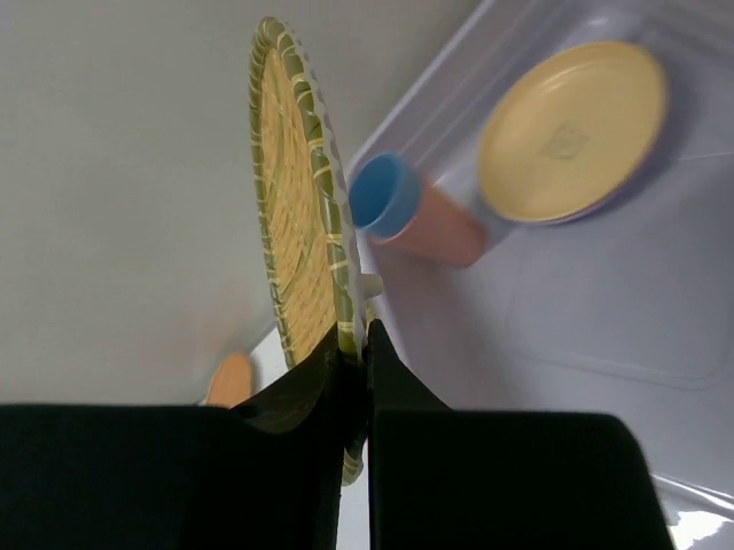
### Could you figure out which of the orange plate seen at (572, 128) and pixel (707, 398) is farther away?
the orange plate seen at (572, 128)

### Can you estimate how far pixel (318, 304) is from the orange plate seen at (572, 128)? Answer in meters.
0.381 meters

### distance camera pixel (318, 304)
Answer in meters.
0.190 meters

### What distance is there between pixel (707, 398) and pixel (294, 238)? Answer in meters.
0.323 meters

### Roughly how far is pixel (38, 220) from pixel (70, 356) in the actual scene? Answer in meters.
0.324 meters

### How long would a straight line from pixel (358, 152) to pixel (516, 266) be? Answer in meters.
0.252 meters

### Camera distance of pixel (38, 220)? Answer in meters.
0.583 meters

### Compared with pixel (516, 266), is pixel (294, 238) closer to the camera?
yes

